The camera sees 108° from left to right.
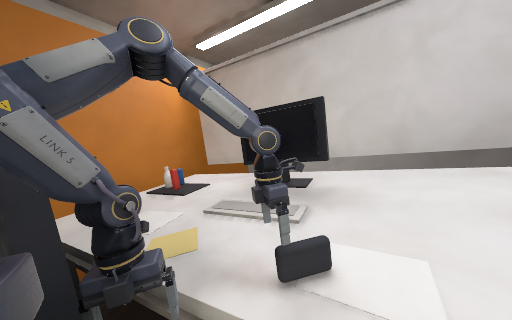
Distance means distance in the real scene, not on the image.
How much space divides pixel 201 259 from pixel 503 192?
3.897 ft

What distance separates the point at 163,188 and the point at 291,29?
9.887 ft

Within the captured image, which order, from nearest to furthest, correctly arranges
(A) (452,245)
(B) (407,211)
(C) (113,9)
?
(A) (452,245) → (B) (407,211) → (C) (113,9)

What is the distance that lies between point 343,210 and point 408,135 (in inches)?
49.39

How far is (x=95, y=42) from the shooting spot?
1.015 feet

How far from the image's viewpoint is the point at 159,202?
49.65 inches

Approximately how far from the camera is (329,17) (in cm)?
278.7

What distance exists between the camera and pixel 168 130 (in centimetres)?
233.7

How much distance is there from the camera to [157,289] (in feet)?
1.682

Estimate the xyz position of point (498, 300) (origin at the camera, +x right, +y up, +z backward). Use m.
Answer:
(0.444, -0.257, -0.343)

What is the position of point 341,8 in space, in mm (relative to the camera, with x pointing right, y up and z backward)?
(1191, 2110, -2610)

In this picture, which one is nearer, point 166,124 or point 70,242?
point 70,242

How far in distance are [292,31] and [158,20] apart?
6.466 feet

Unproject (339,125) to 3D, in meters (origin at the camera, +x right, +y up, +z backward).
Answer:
(0.795, 0.328, -1.784)

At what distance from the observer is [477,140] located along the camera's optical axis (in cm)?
137.1

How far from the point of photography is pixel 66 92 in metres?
0.285

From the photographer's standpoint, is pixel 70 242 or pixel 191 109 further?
pixel 191 109

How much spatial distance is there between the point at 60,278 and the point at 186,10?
2.749 metres

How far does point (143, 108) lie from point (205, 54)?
1.943 metres

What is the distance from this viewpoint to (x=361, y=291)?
39.5 cm

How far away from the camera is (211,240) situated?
686 millimetres

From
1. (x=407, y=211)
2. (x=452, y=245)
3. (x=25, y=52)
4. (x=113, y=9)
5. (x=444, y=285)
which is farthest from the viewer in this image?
(x=113, y=9)

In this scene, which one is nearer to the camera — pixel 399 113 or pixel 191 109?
pixel 399 113
